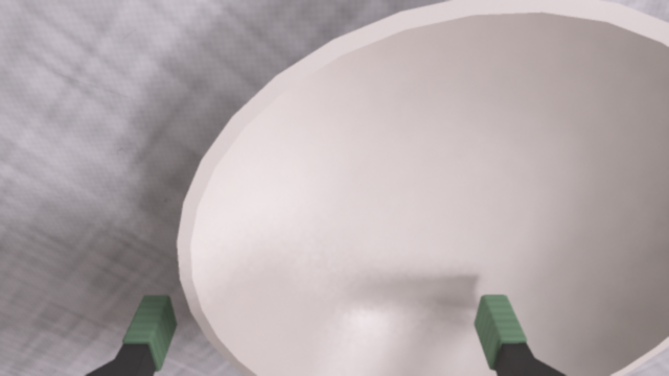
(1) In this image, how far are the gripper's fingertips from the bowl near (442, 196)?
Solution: 5.1 centimetres
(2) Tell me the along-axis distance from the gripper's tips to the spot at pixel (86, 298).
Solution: 1.3 centimetres
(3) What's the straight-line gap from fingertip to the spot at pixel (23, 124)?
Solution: 10.0 centimetres
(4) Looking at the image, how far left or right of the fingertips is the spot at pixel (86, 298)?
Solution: 8.4 centimetres left
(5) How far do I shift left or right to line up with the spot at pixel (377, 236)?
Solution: 1.6 centimetres right
